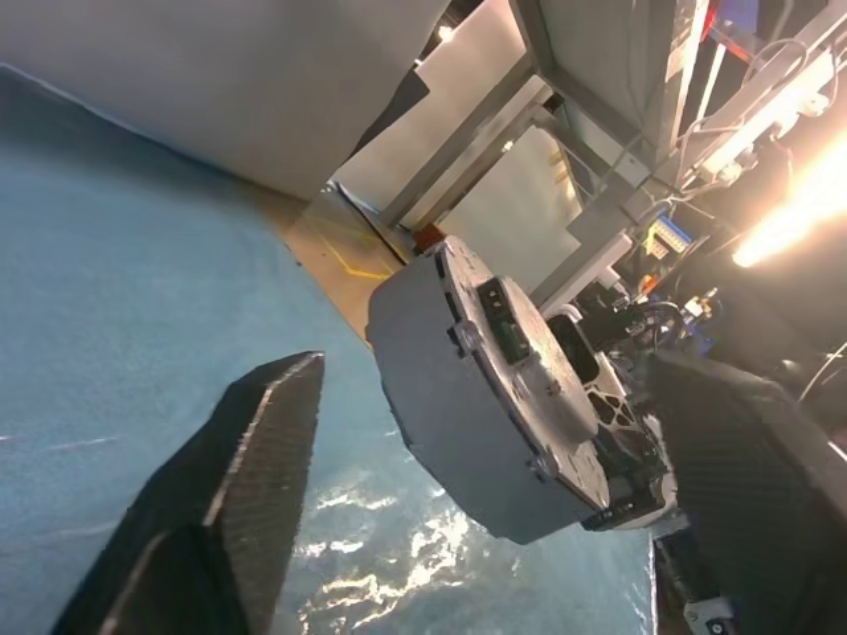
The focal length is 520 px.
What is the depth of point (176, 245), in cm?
39.0
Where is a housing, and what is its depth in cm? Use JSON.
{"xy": [491, 396], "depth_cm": 11.3}
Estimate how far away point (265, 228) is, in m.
0.55
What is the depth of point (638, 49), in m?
0.62
